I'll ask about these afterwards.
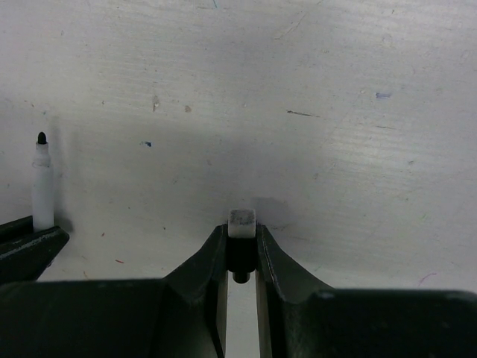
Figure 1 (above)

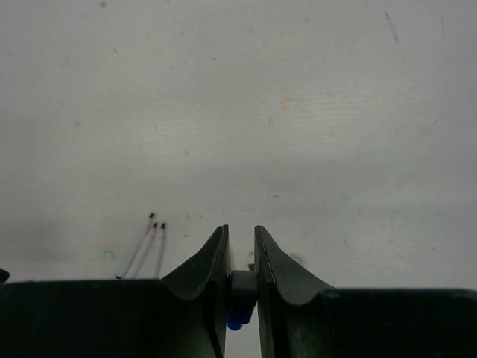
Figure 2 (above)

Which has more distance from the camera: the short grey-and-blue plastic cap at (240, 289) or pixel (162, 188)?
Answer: Pixel (162, 188)
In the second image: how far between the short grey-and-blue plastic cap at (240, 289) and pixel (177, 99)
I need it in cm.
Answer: 22.4 cm
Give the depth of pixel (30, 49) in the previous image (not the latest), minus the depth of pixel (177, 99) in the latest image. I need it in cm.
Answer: -16.0 cm
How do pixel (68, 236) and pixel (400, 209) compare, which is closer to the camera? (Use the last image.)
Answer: Pixel (400, 209)
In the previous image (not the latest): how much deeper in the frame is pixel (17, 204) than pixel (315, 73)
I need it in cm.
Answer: 5.8 cm
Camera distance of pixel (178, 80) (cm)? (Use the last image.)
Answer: 28.6 cm
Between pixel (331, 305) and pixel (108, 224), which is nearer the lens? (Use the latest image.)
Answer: Pixel (331, 305)
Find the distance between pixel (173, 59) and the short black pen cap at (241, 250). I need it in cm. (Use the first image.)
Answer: 8.4 cm
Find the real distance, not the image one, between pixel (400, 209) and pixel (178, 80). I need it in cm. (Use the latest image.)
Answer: 23.8 cm
